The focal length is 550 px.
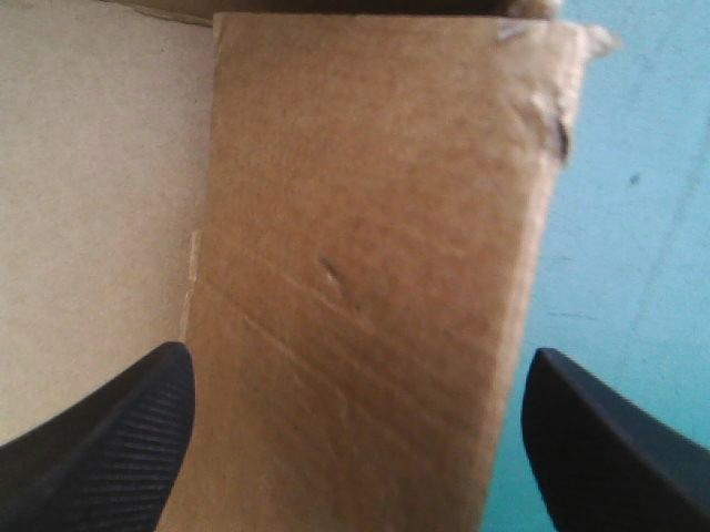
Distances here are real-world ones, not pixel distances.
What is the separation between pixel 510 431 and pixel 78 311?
16.9 centimetres

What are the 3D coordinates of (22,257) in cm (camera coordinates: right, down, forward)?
(-11.8, 0.6, 19.8)

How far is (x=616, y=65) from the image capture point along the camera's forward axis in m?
0.20

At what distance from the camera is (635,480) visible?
79 mm

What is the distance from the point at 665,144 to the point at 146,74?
185 millimetres

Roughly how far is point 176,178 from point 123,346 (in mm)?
66

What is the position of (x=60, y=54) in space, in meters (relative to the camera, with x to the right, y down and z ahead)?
(-0.100, -0.063, 0.189)

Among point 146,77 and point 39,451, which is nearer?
point 39,451

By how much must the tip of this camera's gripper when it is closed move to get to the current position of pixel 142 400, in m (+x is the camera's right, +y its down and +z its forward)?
(-0.038, -0.004, -0.027)

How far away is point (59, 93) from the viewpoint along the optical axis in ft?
0.62

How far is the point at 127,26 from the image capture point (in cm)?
18.8

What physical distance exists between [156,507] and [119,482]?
0.02 m

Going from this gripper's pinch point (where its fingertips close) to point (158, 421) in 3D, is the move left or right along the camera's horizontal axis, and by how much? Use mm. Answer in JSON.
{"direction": "left", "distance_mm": 37}

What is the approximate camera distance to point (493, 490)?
21.8cm

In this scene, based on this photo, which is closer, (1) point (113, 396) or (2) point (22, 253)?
(1) point (113, 396)

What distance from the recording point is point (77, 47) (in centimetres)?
18.8

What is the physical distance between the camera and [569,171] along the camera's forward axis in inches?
7.87

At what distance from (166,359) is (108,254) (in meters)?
0.11

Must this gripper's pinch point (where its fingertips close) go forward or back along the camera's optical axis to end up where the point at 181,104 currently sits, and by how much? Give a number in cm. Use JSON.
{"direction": "forward", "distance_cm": 6.9}

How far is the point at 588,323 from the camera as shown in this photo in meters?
0.21

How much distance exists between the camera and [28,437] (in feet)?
0.27

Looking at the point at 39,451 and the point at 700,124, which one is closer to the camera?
the point at 39,451

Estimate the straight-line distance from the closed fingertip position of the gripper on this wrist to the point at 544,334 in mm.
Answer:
112

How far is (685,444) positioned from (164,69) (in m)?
0.18

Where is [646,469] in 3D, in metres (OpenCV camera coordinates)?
(0.040, 0.032, 0.076)
